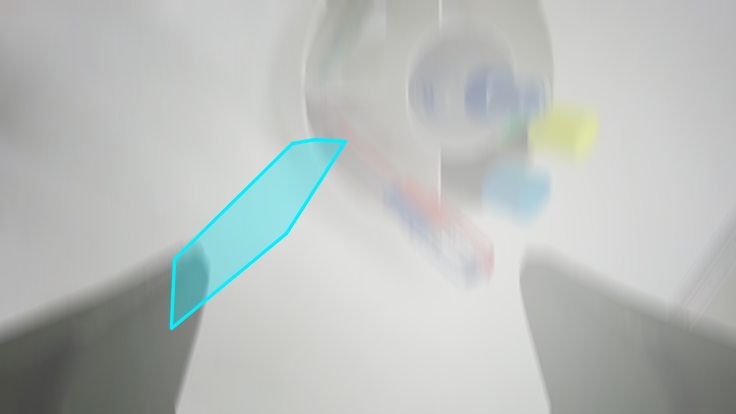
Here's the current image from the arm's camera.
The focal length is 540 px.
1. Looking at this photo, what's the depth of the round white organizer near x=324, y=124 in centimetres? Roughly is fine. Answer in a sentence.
The depth is 31 centimeters.
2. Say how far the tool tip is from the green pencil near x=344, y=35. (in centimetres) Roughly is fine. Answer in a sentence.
I'd put it at 17 centimeters.
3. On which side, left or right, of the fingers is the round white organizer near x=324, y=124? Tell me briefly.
Left, judging by the image.
